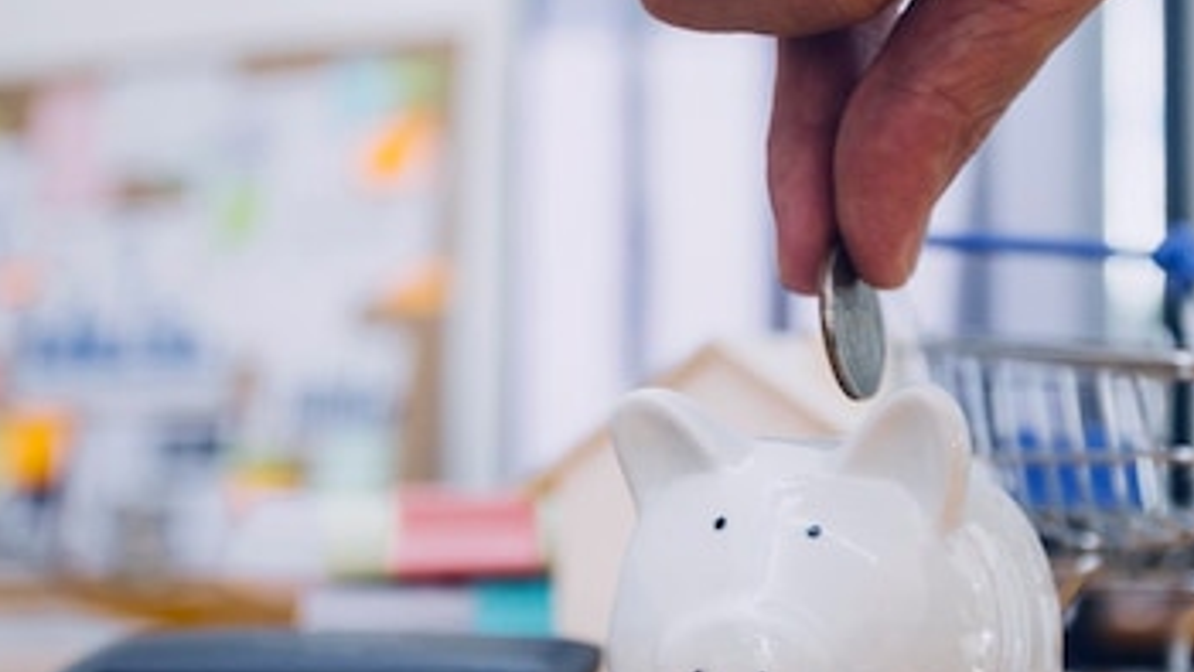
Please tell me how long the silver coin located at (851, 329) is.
26 millimetres.

